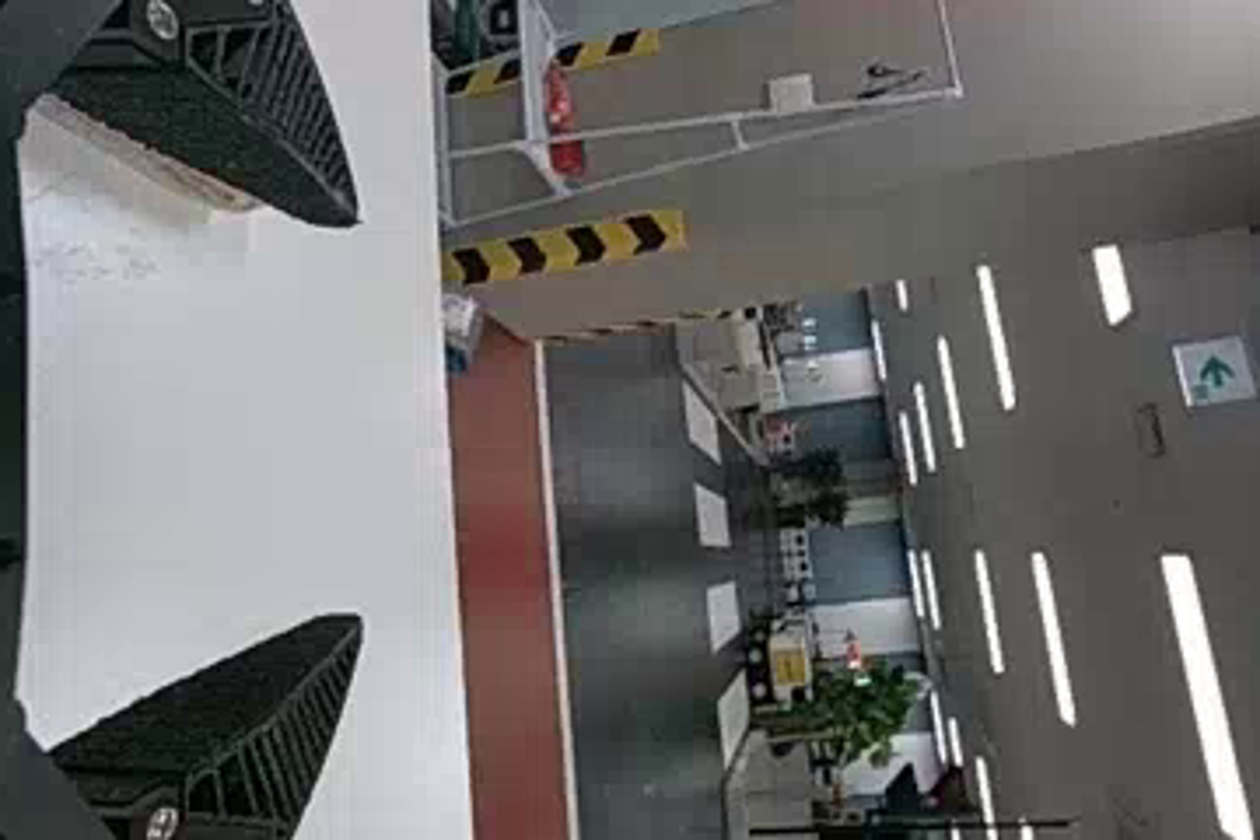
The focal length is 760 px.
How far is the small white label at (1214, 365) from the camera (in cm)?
274.1
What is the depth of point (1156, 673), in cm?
408.4
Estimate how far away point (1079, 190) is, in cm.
223.9
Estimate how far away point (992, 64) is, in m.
2.101
